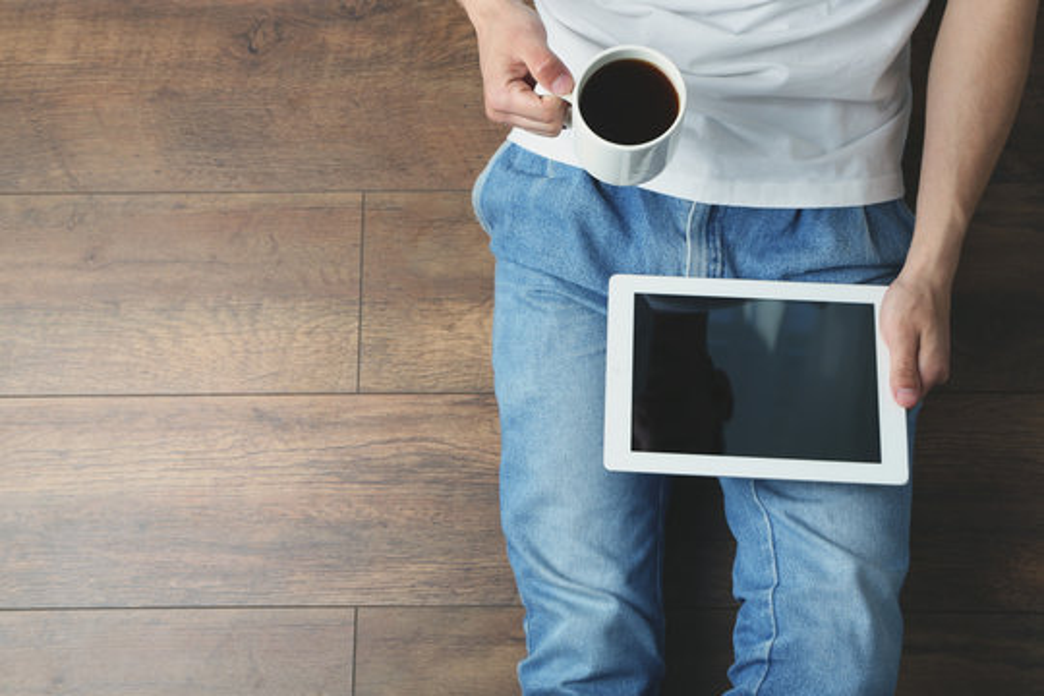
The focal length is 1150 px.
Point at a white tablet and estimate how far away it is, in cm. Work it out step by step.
Location: (749, 379)
Opposite edges: (609, 360), (903, 410)
Apparent size = √((903 − 609)² + (410 − 360)²) = 298 px
Physical size ≈ 24.5 cm
Depth = focal length × physical size ÷ apparent size = 1150 × 24.5 ÷ 298 = 94.5 cm
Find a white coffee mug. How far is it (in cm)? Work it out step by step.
Location: (617, 153)
Opposite edges: (615, 184), (640, 47)
Apparent size = √((640 − 615)² + (184 − 47)²) = 139 px
Physical size ≈ 9.9 cm
Depth = focal length × physical size ÷ apparent size = 1150 × 9.9 ÷ 139 = 81.9 cm
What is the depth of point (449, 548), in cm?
120.2
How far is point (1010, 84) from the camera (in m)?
0.932
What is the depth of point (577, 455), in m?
0.959
